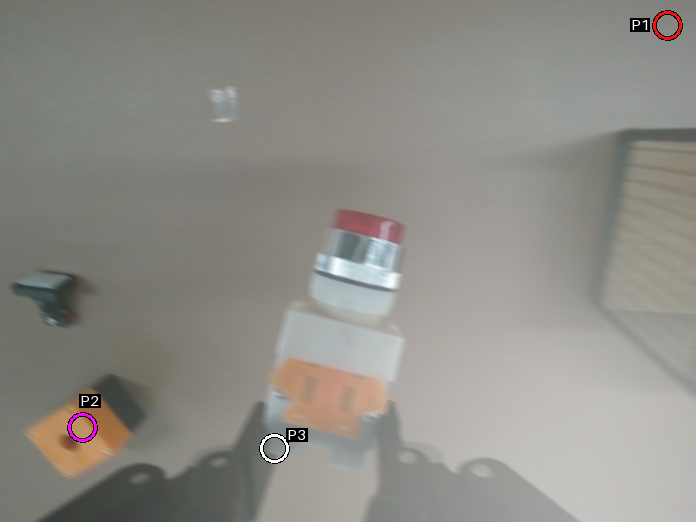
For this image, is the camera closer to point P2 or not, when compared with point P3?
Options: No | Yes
No
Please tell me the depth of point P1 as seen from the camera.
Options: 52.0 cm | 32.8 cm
32.8 cm
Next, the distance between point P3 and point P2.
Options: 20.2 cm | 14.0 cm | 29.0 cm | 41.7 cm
41.7 cm
